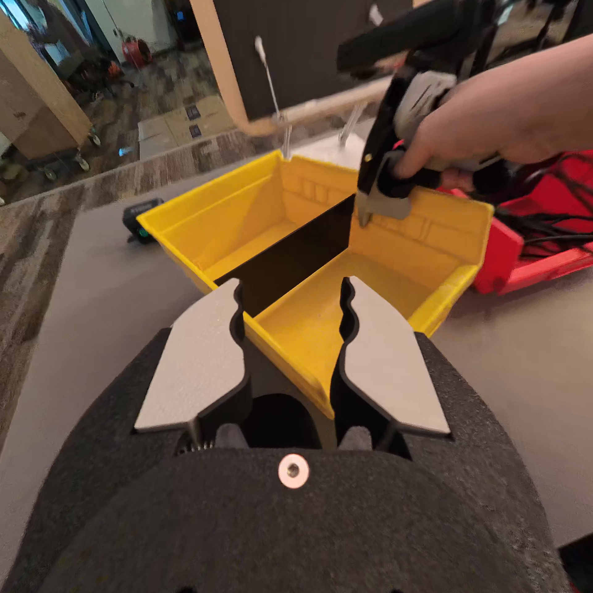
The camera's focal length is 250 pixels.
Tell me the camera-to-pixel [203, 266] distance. 351 millimetres
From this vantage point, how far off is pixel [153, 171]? 2276 millimetres
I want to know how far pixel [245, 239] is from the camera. 380 millimetres
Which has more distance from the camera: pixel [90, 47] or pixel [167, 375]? Pixel [90, 47]
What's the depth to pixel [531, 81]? 146 millimetres
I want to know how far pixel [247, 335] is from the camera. 214 millimetres
